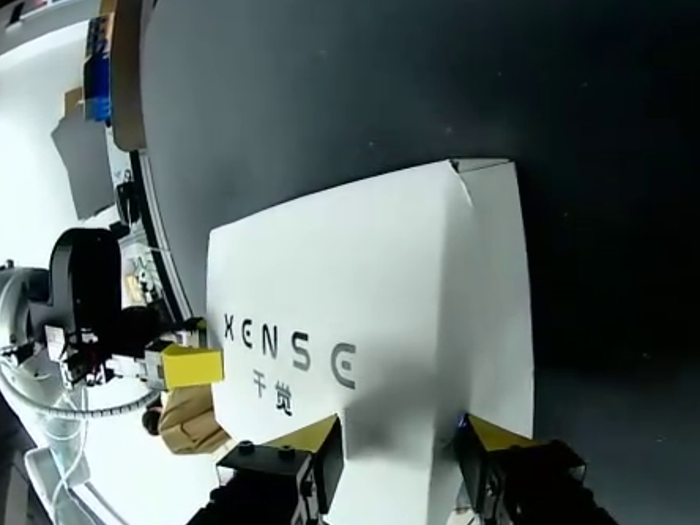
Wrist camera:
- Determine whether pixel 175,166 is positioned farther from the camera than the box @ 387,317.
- yes
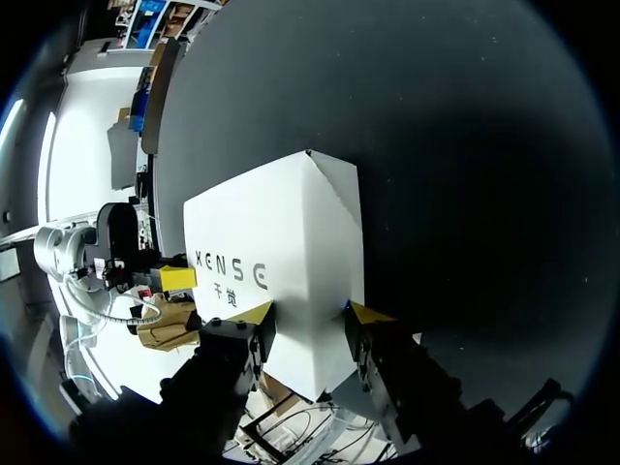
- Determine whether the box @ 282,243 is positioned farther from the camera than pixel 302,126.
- no
